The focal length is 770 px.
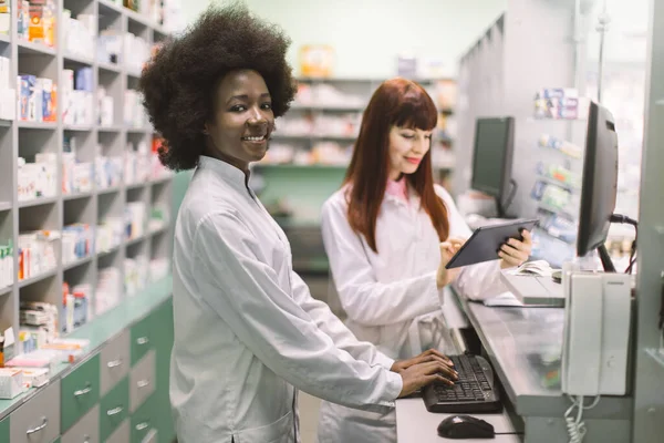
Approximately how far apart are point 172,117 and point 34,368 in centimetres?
131

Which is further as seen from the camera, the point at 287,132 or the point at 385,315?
the point at 287,132

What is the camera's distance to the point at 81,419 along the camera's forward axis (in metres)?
2.97

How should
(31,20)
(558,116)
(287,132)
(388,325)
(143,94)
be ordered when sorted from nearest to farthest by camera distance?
(143,94) → (388,325) → (31,20) → (558,116) → (287,132)

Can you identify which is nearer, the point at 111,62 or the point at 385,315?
the point at 385,315

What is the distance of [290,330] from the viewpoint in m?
1.71

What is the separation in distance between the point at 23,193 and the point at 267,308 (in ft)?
5.70

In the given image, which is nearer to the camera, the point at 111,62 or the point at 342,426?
the point at 342,426

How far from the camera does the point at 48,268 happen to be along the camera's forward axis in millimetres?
3242

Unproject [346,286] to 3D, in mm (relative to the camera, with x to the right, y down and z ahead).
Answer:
(48, 208, 2457)

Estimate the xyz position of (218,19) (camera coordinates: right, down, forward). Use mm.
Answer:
(-294, -524, 1989)

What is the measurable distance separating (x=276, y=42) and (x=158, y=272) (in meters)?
3.10

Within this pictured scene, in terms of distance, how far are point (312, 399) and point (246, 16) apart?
3631mm

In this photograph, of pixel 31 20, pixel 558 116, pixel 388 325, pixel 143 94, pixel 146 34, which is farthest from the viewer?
pixel 146 34

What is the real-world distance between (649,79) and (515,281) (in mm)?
523

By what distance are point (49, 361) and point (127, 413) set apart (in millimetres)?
848

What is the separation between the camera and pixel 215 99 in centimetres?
189

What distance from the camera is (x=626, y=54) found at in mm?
5473

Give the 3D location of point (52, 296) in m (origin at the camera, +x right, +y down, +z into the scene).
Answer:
(-1.21, 0.32, 3.33)

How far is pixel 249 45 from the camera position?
195cm

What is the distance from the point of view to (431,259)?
2.59m

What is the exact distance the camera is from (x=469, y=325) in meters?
3.03

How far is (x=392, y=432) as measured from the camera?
232cm
